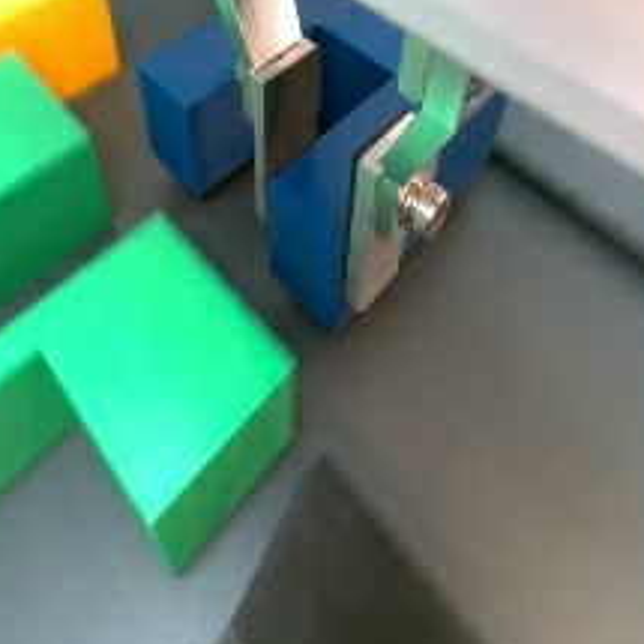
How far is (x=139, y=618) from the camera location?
116mm

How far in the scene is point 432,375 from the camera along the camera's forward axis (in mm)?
159

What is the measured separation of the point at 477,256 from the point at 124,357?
135 mm

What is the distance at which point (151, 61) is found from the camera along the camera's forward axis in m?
0.180

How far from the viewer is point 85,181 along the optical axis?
164mm

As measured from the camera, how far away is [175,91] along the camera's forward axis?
6.81 inches

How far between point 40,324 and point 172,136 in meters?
0.089

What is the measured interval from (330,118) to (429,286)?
8.3cm

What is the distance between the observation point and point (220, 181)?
19.1 cm

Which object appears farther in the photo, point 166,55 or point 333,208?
point 166,55

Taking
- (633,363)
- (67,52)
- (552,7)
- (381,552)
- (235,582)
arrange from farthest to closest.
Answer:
1. (67,52)
2. (633,363)
3. (235,582)
4. (381,552)
5. (552,7)

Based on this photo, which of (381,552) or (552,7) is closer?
(552,7)

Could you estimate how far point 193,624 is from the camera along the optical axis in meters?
0.117

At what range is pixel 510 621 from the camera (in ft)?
0.409

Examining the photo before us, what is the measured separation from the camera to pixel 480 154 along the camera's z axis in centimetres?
19.8

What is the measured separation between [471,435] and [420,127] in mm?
76

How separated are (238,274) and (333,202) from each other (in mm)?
47

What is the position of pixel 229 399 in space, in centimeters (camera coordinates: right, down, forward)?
(-2.3, 1.4, 11.4)

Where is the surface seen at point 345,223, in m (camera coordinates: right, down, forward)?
(0.007, -0.022, 0.140)

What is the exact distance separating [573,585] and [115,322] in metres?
0.135

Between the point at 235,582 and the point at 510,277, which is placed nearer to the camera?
the point at 235,582

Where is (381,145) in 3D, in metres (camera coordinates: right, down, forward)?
(0.015, -0.033, 0.120)

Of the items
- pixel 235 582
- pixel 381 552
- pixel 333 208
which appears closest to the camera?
pixel 381 552
